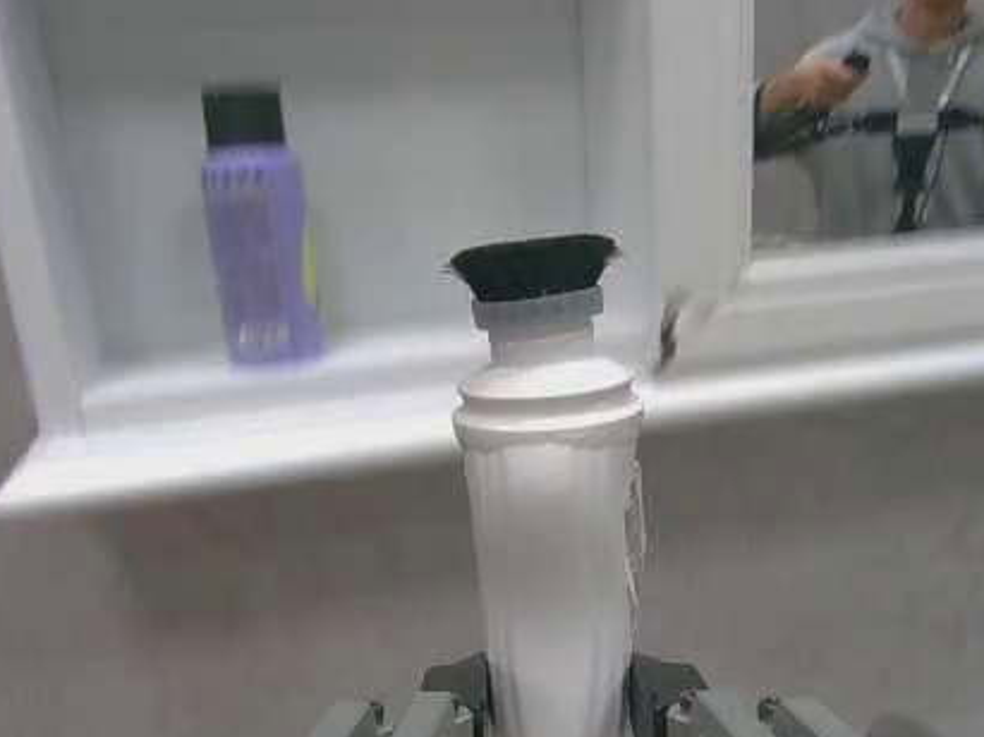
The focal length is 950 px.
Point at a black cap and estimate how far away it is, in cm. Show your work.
Location: (245, 118)
Edges: (205, 117), (282, 115)
Size in the image = sqrt((282 - 205)^2 + (117 - 115)^2) = 77 px
Actual size: about 3.0 cm
Distance from the camera = focal length * actual size / size in the image = 950 * 3.0 / 77 = 37.0 cm
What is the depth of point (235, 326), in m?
0.41
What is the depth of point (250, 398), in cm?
40.0
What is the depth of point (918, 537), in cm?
59.8
